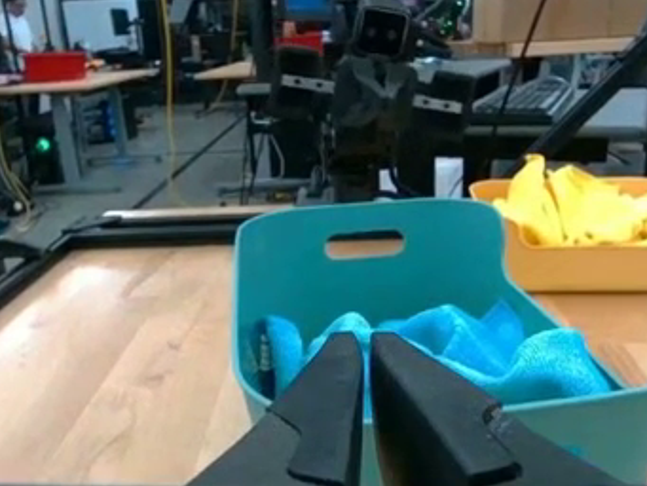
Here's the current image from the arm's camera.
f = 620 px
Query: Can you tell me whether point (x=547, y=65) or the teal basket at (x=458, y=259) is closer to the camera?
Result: the teal basket at (x=458, y=259)
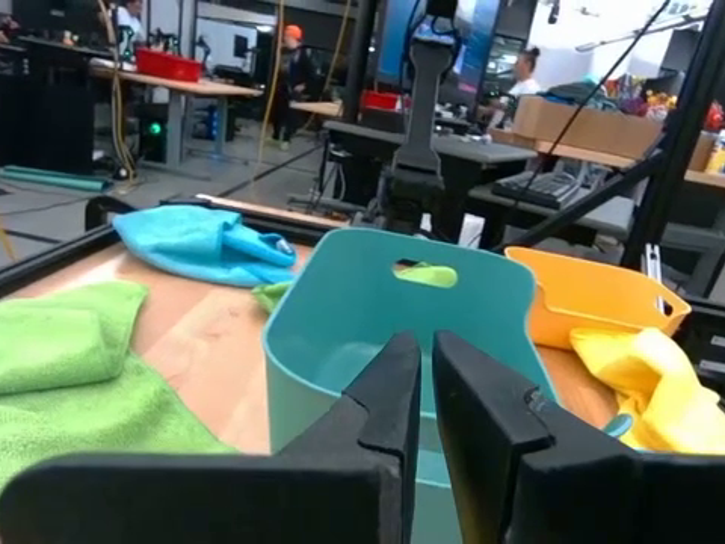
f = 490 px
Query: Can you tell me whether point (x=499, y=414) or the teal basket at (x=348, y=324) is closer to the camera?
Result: point (x=499, y=414)
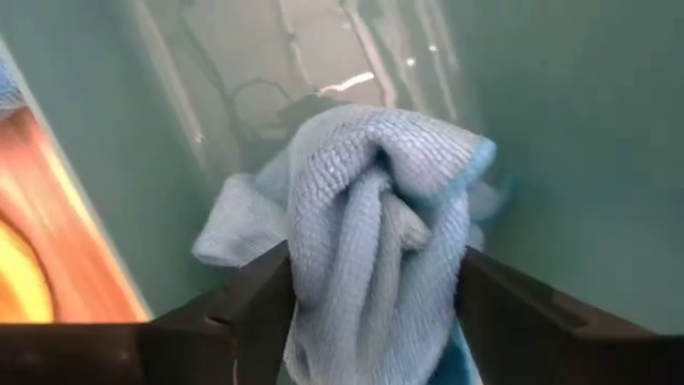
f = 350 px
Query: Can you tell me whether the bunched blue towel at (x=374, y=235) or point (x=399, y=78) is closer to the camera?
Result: the bunched blue towel at (x=374, y=235)
